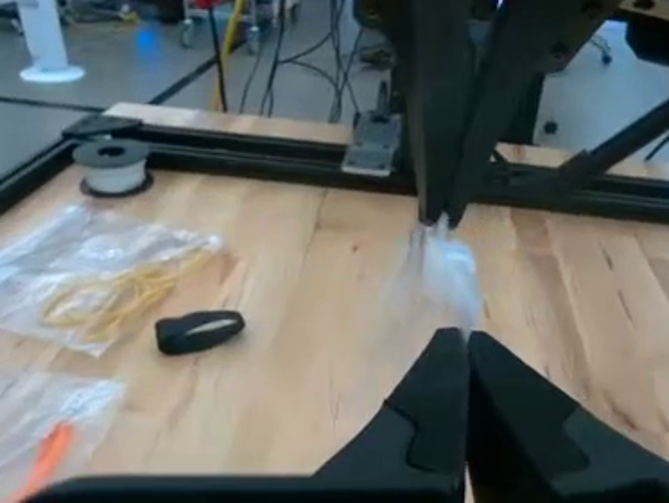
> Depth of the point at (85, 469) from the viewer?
32.2 cm
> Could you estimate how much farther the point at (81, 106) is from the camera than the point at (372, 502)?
299.1 cm
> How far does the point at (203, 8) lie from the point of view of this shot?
387.6 cm
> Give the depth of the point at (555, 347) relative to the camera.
40.8 cm
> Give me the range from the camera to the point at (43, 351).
40.0 cm
